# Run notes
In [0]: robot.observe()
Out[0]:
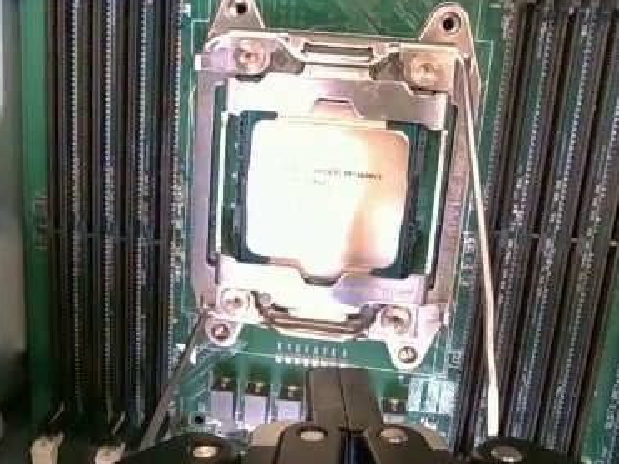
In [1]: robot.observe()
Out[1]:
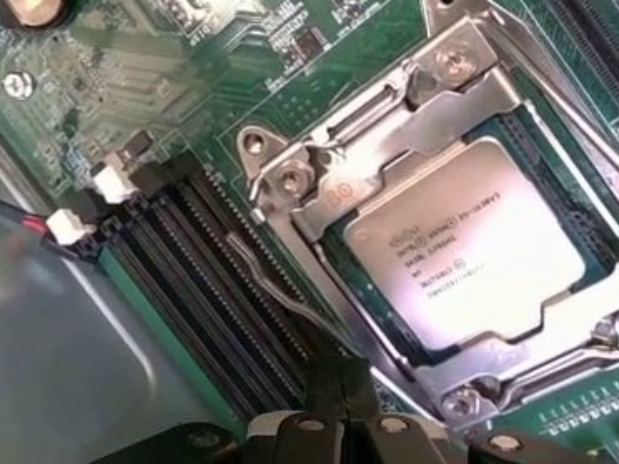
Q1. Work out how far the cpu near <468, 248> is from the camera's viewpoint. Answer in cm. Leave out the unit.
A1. 15.0

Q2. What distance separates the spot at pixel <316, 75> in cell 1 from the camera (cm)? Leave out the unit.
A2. 15.4

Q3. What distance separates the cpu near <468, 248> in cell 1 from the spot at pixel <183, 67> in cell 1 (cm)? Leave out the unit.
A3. 8.2

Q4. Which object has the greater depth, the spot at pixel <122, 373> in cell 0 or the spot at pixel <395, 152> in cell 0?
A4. spot at pixel <122, 373> in cell 0

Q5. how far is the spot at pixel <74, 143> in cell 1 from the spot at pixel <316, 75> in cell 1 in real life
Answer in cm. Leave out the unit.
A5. 7.3

